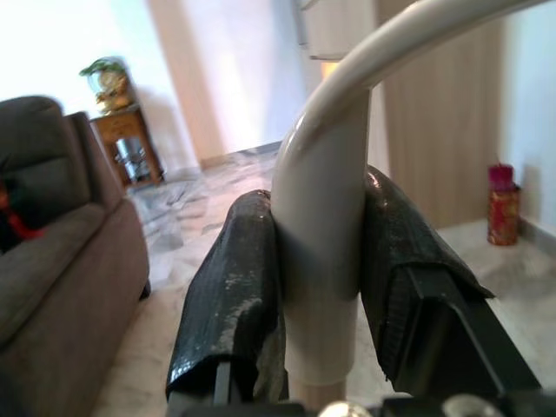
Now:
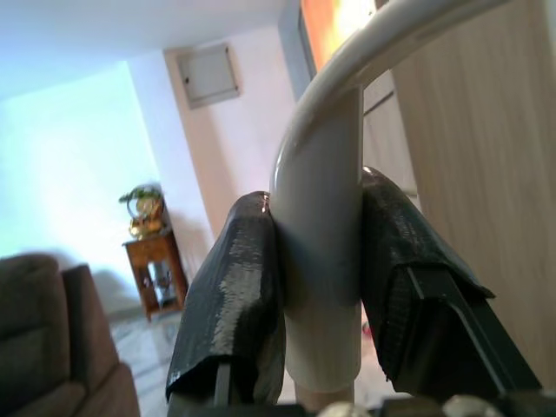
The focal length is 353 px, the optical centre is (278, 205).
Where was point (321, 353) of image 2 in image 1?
on the gripper
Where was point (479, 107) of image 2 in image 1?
out of view
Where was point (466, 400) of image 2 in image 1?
on the gripper
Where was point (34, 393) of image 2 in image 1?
[66, 206]
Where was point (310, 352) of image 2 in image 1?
on the gripper
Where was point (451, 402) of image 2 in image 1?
on the gripper
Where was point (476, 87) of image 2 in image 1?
out of view
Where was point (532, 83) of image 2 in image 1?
out of view
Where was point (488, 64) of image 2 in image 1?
out of view
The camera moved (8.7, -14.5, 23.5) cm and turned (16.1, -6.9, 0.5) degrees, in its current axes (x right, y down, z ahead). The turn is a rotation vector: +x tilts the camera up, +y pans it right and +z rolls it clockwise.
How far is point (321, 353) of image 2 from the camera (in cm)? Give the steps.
Match in image 1: it moves with the camera, so can't triangulate
Depth by eye ~ 9.1 cm
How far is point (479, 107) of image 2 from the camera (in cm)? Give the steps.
Match in image 1: out of view, so can't triangulate
Depth by eye ~ 94.7 cm
